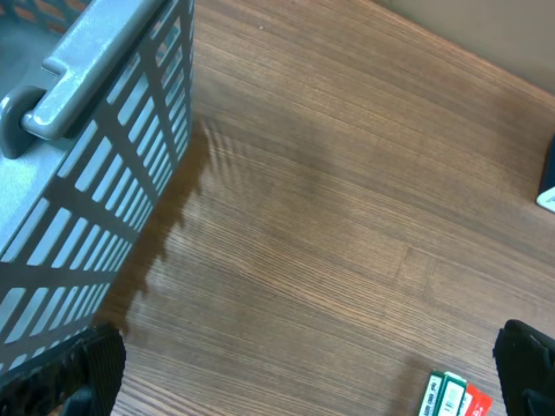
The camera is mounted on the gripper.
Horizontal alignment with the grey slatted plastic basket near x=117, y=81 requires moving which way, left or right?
In this image, the grey slatted plastic basket near x=117, y=81 sits on the gripper's left.

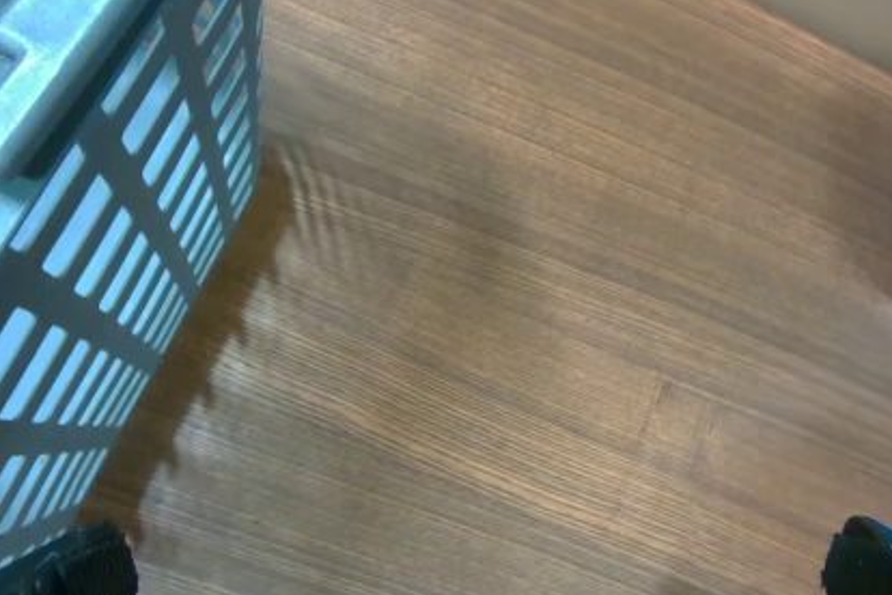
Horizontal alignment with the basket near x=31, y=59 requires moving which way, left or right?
In this image, the basket near x=31, y=59 sits on the gripper's left.

